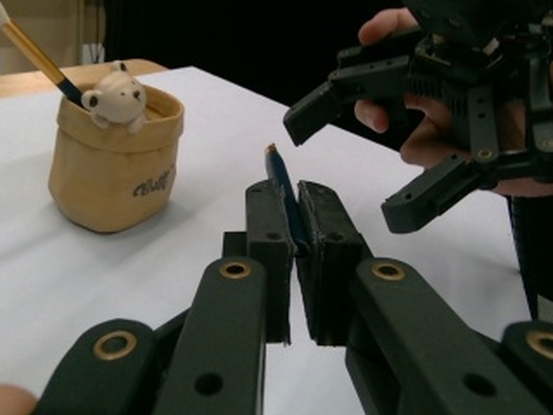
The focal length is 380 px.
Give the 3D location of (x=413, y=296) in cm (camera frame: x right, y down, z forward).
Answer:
(2.4, 1.6, 6.8)

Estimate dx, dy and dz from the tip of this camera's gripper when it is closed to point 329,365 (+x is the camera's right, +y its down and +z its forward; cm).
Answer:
(2.7, 8.5, 9.7)

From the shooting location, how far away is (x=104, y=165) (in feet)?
0.69

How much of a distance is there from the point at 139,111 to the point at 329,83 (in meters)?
0.12

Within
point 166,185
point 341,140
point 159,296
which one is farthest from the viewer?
point 341,140

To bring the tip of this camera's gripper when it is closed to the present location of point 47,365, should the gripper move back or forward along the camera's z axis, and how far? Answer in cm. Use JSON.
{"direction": "forward", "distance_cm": 4.8}

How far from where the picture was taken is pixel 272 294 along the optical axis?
0.268 ft

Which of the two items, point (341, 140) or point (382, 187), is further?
point (341, 140)

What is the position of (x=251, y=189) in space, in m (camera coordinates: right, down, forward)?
(-0.008, -0.005, 0.110)

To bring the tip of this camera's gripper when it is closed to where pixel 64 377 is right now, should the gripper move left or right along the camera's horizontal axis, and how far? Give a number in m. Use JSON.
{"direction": "left", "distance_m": 0.032}

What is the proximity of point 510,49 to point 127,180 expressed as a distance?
0.21 metres

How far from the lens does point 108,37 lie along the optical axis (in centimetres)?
144.6

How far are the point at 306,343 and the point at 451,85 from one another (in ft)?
0.52

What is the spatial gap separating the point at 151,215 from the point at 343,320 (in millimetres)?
200

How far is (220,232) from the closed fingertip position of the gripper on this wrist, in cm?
17.1

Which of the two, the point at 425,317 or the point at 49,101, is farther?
the point at 49,101

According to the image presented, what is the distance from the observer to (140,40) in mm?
1360

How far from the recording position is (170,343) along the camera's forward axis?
68 mm

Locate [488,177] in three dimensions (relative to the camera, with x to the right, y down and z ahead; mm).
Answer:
(89, -13, 165)

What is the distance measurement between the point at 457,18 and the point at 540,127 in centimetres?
6.0

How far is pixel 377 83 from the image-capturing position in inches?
9.02

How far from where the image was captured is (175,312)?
0.21 m

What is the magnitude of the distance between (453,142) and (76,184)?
0.23 metres

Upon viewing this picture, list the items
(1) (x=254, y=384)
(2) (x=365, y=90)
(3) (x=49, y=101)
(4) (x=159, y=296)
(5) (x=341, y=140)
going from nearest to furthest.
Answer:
(1) (x=254, y=384)
(4) (x=159, y=296)
(2) (x=365, y=90)
(3) (x=49, y=101)
(5) (x=341, y=140)

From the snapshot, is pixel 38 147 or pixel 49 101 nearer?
pixel 38 147

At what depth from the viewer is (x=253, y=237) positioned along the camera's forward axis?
8.2 cm

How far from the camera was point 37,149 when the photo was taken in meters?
0.29
